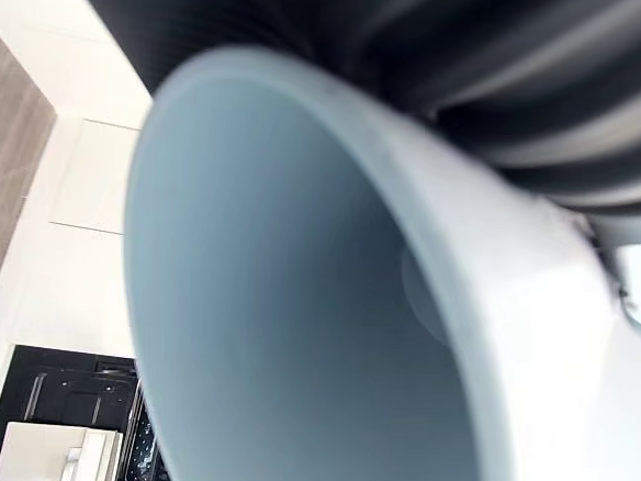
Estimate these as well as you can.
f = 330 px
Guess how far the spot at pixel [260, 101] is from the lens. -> 7.2 cm
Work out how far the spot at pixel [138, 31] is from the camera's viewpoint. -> 6.6 cm
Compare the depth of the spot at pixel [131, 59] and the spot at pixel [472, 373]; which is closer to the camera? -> the spot at pixel [472, 373]
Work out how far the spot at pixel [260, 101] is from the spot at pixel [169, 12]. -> 2.1 cm
